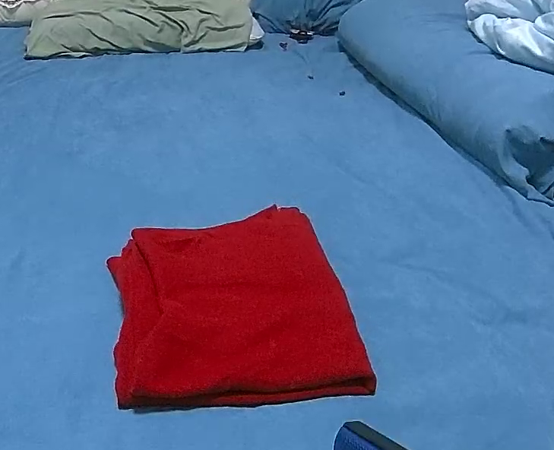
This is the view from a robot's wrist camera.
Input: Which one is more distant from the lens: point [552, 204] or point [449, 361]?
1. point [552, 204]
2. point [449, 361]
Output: 1.
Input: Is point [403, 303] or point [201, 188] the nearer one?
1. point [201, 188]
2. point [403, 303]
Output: 2.
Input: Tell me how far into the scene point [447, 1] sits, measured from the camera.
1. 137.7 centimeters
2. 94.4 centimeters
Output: 1.
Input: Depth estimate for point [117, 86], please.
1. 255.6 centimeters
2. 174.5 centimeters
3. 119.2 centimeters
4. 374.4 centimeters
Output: 3.
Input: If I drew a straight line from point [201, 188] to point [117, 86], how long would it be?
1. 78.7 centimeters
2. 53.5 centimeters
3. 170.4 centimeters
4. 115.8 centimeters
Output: 2.
